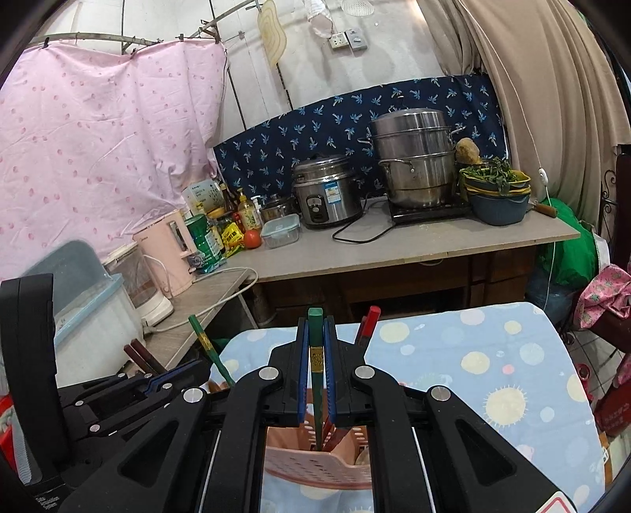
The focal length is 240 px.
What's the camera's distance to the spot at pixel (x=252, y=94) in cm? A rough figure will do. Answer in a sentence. The camera depth at the spot at pixel (x=252, y=94) is 106 centimetres.
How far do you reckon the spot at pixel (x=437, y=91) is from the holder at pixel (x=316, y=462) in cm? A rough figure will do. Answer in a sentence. The distance of the spot at pixel (x=437, y=91) from the holder at pixel (x=316, y=462) is about 125 centimetres.
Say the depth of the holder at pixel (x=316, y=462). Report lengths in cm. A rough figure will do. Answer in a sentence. The photo places the holder at pixel (x=316, y=462) at a depth of 15 centimetres.
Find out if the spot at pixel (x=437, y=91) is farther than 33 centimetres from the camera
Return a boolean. True
